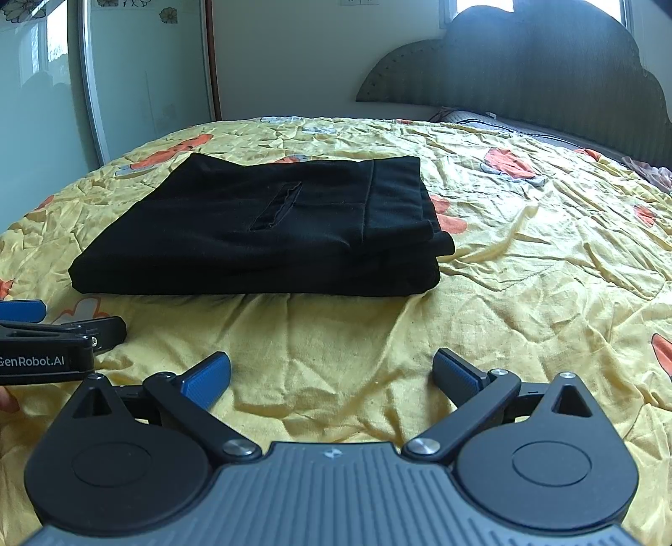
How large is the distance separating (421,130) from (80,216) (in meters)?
0.59

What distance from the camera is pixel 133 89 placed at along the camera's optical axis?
0.86 meters

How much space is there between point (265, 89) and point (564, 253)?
1530 millimetres

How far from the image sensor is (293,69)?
3.929 ft

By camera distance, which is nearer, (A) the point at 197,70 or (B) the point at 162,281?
(B) the point at 162,281

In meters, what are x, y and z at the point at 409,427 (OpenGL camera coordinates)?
(0.030, -0.056, -0.115)

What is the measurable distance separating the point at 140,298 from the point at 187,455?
164 mm

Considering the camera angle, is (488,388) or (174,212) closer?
(488,388)

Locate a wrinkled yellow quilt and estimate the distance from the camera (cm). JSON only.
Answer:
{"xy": [546, 269], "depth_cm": 18.5}

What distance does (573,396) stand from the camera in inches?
2.75

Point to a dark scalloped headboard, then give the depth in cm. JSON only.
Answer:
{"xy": [546, 75], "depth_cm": 88.3}

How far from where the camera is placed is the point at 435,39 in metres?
0.96

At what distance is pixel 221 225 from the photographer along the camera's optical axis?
193 millimetres

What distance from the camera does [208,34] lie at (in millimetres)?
1098

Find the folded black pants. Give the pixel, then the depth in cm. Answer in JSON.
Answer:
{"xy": [261, 234], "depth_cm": 18.0}

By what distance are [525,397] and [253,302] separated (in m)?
0.15

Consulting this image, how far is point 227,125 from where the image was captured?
0.67m

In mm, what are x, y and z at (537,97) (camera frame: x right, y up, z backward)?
(879, 832, -958)

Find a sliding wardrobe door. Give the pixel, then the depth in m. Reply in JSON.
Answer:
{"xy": [147, 75], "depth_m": 0.906}

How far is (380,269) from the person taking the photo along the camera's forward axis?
178 mm

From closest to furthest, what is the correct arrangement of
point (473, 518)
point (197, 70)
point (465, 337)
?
point (473, 518) → point (465, 337) → point (197, 70)
